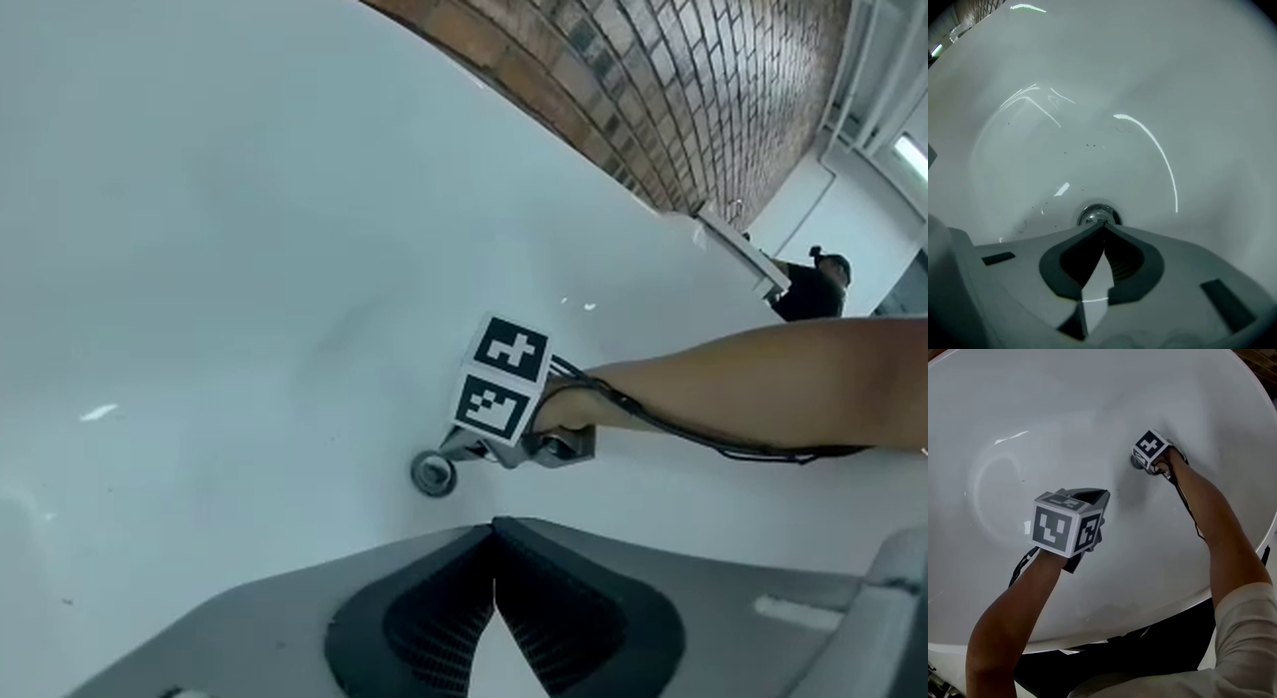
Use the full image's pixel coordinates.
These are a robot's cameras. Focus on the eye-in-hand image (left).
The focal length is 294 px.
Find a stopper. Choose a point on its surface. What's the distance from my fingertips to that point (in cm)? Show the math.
Where the fingertips would meet: pixel (498, 503), depth ≈ 11.0 cm
Stopper: pixel (431, 475), depth ≈ 36.3 cm
Forward = object depth − fingertip depth = 36.3 − 11.0 = 25.3 cm
Right of the fingertips ≈ -6.8 cm
Down from the fingertips ≈ 8.5 cm
Distance = √(forward² + right² + down²) = √(25.3² + (-6.8)² + 8.5²) = 27.5 cm
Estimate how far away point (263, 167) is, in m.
0.201
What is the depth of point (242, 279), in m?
0.250
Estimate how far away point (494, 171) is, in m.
0.341
